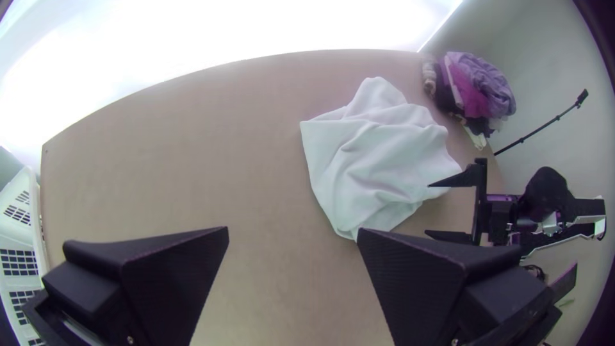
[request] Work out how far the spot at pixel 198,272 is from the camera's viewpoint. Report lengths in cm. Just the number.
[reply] 7.7
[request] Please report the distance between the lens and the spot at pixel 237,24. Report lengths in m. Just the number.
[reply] 0.501
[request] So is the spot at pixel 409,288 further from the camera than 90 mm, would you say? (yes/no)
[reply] no
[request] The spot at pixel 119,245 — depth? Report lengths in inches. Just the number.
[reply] 2.0
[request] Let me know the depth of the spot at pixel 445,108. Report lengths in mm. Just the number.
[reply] 488
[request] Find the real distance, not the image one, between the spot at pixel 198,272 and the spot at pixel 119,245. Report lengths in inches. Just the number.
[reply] 1.4
